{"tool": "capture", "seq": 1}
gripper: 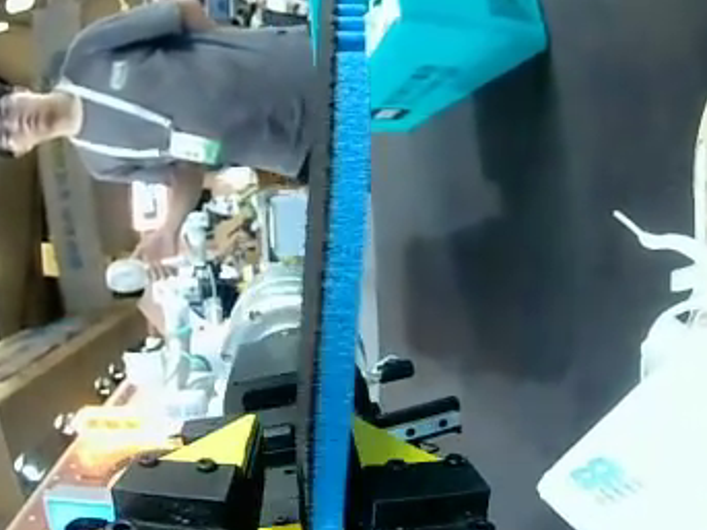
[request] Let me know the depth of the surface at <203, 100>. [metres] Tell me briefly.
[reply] 1.0 m, roughly.
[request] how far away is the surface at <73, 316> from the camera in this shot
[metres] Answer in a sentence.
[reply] The depth is 6.4 m.
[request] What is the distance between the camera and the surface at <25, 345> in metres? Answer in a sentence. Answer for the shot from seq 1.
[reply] Its depth is about 5.2 m.
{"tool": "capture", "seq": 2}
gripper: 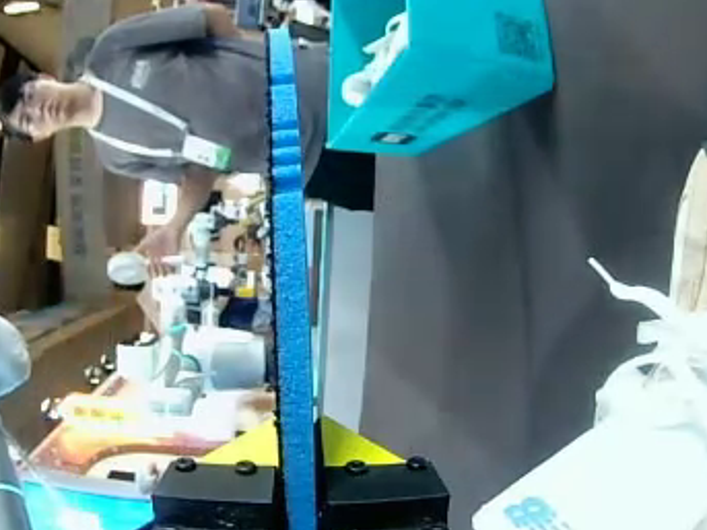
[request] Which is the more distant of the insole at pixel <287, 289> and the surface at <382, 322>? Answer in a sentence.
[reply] The farther one is the surface at <382, 322>.
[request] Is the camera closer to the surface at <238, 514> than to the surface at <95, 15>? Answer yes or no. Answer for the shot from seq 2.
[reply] yes
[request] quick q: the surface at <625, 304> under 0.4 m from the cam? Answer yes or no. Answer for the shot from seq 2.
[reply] yes
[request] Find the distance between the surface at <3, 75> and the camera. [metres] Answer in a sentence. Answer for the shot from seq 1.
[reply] I'd say 4.5 m.
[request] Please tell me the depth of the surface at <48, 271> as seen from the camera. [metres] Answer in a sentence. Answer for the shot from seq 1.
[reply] I'd estimate 6.2 m.
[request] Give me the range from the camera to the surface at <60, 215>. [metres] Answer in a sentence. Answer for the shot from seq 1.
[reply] I'd estimate 5.8 m.
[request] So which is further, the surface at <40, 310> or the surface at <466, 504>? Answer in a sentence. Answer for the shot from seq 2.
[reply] The surface at <40, 310> sits farther back.
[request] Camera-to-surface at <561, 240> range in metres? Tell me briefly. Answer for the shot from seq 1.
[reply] About 0.3 m.
